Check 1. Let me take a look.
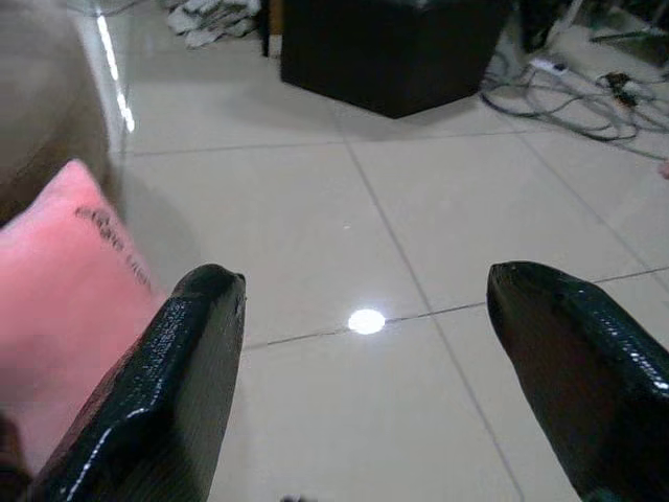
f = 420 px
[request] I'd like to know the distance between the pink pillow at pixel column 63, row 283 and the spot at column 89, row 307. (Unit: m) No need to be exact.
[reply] 0.04 meters.
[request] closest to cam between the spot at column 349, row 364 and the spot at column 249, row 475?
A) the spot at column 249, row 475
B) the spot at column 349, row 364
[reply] A
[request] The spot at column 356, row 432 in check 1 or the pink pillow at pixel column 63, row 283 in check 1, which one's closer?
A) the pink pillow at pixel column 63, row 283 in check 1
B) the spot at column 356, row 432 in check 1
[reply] A
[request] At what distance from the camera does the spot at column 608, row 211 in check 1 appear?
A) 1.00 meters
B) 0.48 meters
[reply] A
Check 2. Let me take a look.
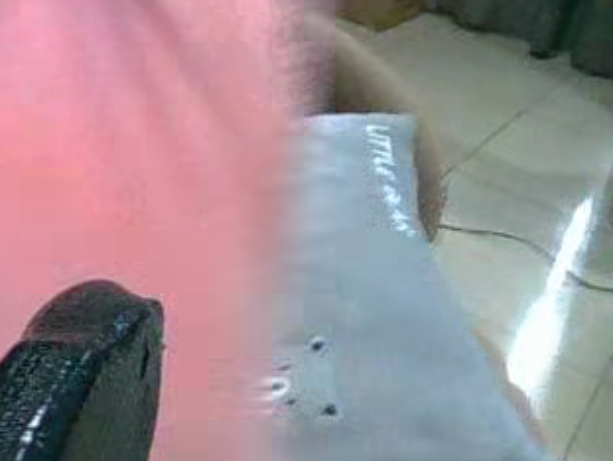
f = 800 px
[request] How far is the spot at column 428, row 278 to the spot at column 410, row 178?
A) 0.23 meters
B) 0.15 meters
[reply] B
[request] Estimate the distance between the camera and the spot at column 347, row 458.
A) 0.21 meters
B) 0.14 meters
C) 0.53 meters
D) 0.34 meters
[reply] C
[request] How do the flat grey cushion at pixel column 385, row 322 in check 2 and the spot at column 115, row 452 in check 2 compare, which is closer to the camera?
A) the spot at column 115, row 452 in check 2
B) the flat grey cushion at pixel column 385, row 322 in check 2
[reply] A
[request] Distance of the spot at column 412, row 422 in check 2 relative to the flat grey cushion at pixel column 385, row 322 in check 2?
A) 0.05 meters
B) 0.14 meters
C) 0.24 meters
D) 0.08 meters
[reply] D
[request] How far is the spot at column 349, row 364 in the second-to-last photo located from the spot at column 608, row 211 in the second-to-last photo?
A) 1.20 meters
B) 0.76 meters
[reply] B
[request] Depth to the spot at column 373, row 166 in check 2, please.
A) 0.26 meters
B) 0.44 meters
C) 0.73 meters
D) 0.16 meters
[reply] C
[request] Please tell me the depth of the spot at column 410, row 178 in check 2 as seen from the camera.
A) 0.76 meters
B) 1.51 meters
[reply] A
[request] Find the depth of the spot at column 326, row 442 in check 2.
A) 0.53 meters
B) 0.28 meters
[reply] A
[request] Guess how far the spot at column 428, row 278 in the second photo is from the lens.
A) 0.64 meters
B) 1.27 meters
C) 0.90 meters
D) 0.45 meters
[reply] A
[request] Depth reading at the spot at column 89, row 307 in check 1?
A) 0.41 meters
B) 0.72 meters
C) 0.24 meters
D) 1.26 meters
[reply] A
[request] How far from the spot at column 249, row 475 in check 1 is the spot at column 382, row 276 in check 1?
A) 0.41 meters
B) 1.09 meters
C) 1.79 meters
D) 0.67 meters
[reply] A
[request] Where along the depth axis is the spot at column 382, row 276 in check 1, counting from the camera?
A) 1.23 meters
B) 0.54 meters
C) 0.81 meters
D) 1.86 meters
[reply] C
